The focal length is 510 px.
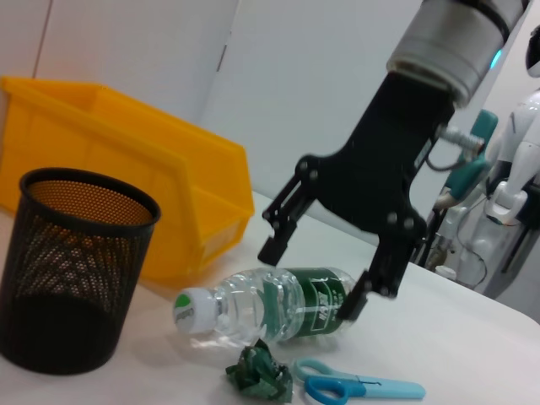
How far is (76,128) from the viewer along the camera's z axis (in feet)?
1.420

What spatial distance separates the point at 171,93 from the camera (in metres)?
0.744

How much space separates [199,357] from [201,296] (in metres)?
0.048

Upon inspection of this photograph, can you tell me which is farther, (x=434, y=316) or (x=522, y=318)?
(x=522, y=318)

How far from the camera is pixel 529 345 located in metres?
0.642

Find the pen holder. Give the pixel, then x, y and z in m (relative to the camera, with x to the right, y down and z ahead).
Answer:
(71,269), at (-0.110, 0.037, 0.295)

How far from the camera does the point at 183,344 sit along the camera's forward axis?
387mm

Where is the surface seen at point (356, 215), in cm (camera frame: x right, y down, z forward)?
(5.8, 0.7, 32.5)

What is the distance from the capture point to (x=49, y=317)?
304 millimetres

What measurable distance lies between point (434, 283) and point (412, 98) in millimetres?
479

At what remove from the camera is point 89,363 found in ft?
1.064

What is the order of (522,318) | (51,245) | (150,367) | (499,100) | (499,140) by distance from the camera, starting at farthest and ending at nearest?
(499,100) → (499,140) → (522,318) → (150,367) → (51,245)

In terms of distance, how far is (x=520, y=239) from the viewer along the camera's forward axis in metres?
1.892

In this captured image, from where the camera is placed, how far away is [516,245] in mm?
1898

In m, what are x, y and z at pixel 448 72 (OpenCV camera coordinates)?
(0.107, -0.077, 0.302)

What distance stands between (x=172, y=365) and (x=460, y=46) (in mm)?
276

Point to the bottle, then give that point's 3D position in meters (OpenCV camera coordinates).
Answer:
(270, 304), at (0.005, 0.077, 0.395)

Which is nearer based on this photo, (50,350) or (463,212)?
(50,350)

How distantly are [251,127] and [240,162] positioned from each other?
13.04 inches
